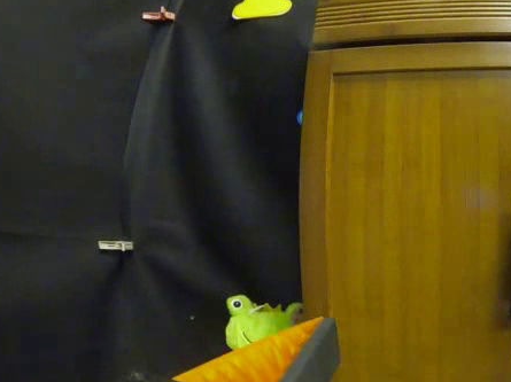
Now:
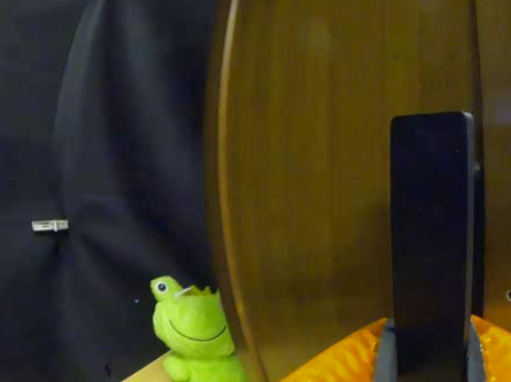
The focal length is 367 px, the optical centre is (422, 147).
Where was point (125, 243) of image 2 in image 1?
[188, 265]
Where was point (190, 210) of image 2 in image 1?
[254, 238]
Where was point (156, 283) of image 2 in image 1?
[232, 301]
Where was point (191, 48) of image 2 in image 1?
[257, 93]
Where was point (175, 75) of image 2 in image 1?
[242, 116]
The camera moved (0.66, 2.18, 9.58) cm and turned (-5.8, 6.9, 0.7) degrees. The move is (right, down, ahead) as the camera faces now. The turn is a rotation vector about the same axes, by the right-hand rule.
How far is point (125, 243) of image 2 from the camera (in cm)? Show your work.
Same point in image 1: (188, 265)
Lens distortion: too large to triangulate
Estimated depth ≈ 65.7 cm
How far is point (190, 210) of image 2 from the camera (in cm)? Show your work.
Same point in image 1: (254, 238)
Lens distortion: too large to triangulate
Estimated depth ≈ 71.1 cm
